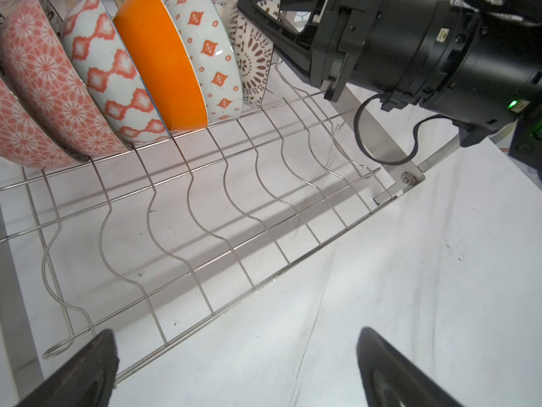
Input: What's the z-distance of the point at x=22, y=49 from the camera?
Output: Approx. 5.0 in
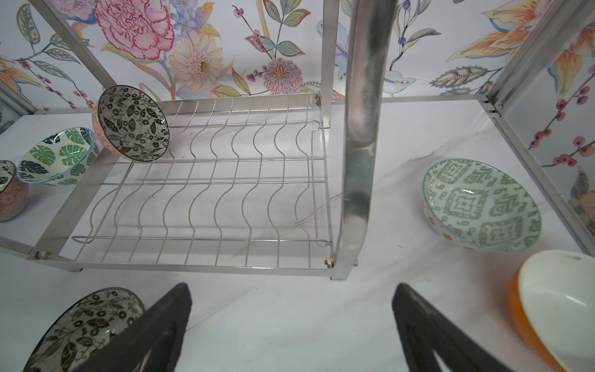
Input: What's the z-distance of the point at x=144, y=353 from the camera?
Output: Approx. 2.7 in
